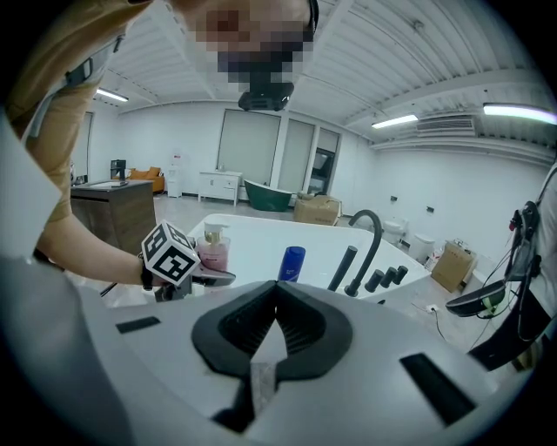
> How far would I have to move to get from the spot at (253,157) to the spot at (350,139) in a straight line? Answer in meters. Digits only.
2.934
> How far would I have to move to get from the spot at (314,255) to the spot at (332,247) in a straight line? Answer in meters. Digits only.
0.202
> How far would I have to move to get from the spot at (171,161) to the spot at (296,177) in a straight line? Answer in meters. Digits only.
3.497
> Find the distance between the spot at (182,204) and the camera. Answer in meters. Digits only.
2.639
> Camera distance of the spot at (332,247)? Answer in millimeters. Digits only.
1139
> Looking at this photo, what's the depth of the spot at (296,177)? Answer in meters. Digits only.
3.697
